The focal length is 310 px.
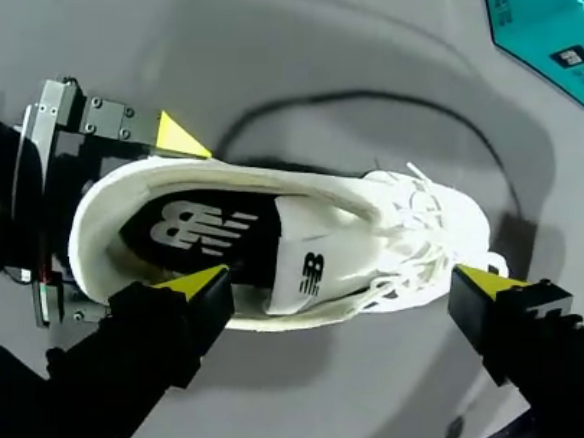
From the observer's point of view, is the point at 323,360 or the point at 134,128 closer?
the point at 134,128

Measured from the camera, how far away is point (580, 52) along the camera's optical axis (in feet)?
0.71

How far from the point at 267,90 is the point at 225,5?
0.08 m

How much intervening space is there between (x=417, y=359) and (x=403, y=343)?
3.3 centimetres

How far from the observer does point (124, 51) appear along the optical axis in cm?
18.5

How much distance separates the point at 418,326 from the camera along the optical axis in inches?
10.71

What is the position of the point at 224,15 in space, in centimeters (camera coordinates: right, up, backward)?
(-6.1, 15.8, -20.1)

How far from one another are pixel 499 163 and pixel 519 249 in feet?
0.40

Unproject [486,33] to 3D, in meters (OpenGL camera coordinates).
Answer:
(0.242, 0.226, -0.273)

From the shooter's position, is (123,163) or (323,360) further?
(323,360)

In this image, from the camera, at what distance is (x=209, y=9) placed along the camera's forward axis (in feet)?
0.65

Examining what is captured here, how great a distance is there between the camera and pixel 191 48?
0.20 meters

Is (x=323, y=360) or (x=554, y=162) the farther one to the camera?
(x=554, y=162)

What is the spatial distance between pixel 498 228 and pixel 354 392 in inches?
9.36

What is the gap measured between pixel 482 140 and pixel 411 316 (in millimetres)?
202

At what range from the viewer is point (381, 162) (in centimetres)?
24.6

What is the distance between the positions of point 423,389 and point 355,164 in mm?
262

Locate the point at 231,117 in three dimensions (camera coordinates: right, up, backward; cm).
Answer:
(-4.6, 7.2, -21.2)

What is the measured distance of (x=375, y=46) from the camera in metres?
0.24

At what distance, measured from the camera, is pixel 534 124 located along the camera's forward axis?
0.30 meters

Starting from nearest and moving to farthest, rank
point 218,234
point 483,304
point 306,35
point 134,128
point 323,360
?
point 483,304 → point 134,128 → point 218,234 → point 306,35 → point 323,360

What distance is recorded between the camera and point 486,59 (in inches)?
10.79

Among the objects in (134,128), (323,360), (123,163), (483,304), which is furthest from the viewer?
(323,360)
